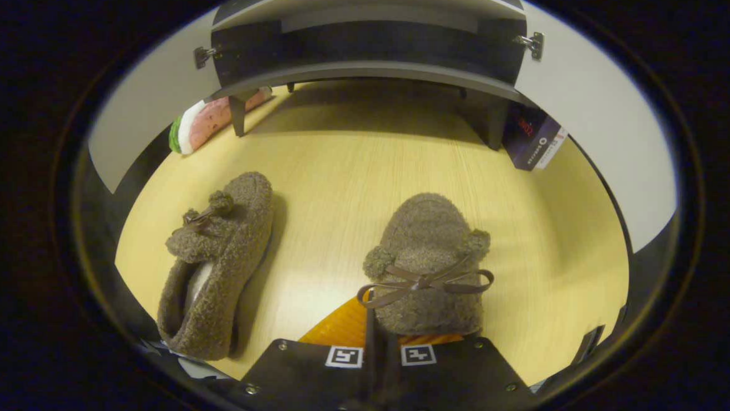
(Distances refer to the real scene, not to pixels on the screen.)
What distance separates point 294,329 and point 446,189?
8.98 inches

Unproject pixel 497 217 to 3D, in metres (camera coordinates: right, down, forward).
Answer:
(0.150, 0.015, 0.193)

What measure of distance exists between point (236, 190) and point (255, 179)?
0.023m

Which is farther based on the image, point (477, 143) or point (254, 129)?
point (254, 129)

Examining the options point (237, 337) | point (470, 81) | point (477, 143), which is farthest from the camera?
point (477, 143)

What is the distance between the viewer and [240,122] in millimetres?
287

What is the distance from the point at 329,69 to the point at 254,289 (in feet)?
0.941

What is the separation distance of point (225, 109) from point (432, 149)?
1.413 feet

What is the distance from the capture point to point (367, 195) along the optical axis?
0.710ft

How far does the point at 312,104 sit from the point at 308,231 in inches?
12.94

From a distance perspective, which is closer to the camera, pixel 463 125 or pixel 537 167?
pixel 537 167

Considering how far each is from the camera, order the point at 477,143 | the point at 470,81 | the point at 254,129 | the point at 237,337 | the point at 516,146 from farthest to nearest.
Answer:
the point at 254,129 > the point at 477,143 > the point at 516,146 > the point at 470,81 > the point at 237,337

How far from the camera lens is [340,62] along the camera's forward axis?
0.693 feet

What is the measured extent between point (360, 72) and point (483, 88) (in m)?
0.149

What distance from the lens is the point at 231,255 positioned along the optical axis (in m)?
0.124

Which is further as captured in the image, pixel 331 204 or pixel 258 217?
pixel 331 204

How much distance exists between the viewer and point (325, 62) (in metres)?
0.223

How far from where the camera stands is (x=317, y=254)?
0.178 meters

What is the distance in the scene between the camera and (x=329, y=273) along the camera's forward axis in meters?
0.167

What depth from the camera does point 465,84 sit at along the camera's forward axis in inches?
6.91

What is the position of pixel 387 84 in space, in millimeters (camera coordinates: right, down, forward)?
(53, -369, 447)

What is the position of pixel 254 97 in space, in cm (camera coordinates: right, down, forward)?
(-27.6, -29.9, 36.8)

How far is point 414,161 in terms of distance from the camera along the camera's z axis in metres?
0.248
